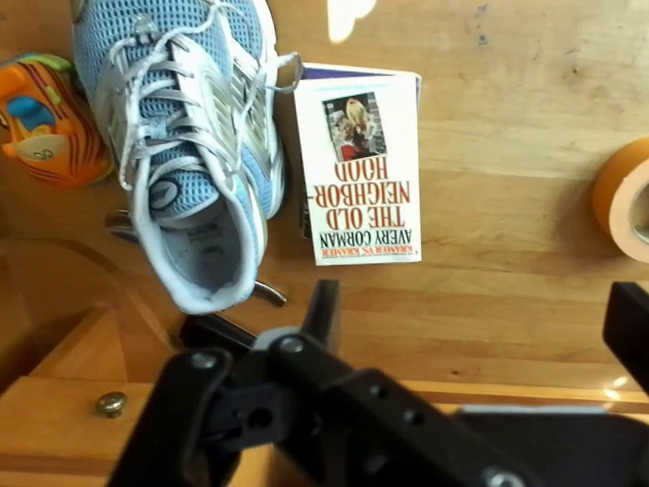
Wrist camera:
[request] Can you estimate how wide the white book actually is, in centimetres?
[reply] 10.5
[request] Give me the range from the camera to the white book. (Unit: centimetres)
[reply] 43.0
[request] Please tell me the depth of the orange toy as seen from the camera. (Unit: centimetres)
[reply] 43.8
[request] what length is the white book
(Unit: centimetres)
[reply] 18.5
